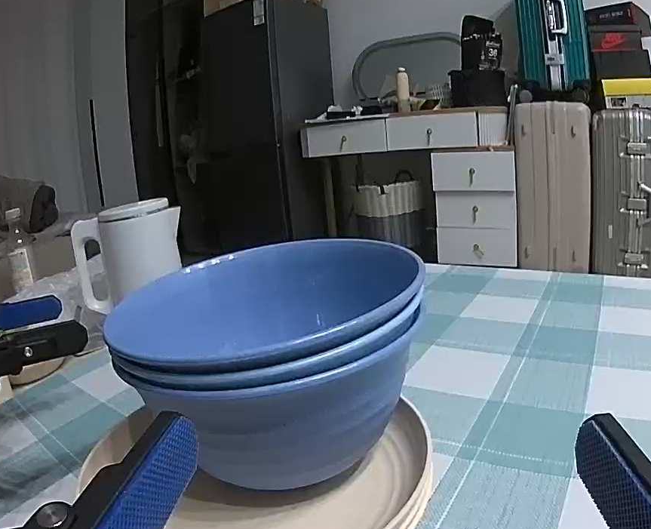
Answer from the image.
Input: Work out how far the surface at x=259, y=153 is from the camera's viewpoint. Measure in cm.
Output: It's about 249.8 centimetres away.
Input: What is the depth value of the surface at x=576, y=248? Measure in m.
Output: The depth is 1.806 metres.
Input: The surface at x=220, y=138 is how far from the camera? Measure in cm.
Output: 262.5 centimetres or so.
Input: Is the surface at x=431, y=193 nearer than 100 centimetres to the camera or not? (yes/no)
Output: no
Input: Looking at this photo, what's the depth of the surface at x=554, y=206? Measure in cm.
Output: The surface at x=554, y=206 sits about 181.8 centimetres away.
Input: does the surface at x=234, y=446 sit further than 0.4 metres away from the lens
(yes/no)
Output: no
